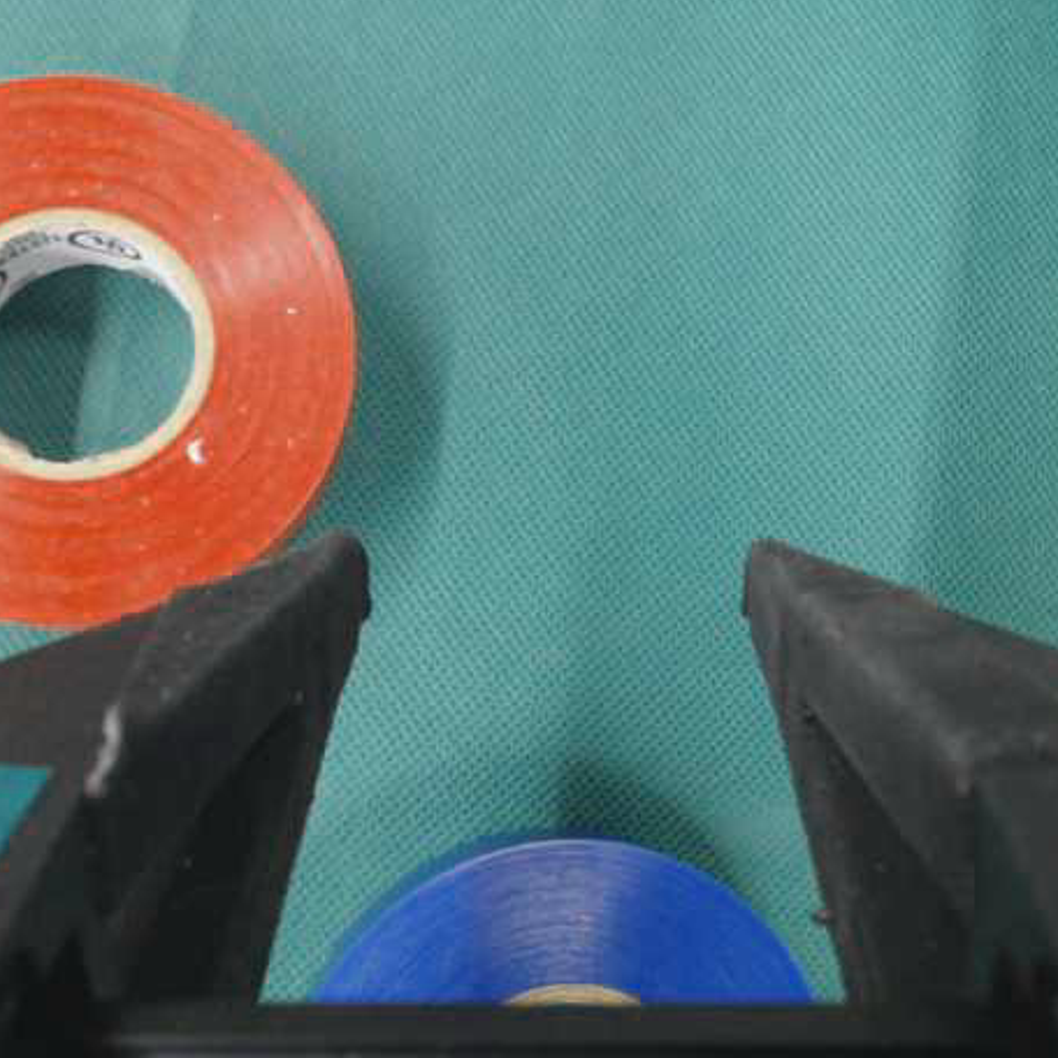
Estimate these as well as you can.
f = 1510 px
What would you say the width of the blue tape roll at [527, 917] is? Report lengths in meters. Just the number.
Answer: 0.019
How far is the red-orange roll at [17, 182] from me, looking through this camera? Report lengths in meters. Just the number.
Answer: 0.199
the depth at the blue tape roll at [527, 917]? Report lengths in meters. Just the number.
Answer: 0.201
What is the longest measurement of the blue tape roll at [527, 917]? Report lengths in meters. Just the number.
Answer: 0.053
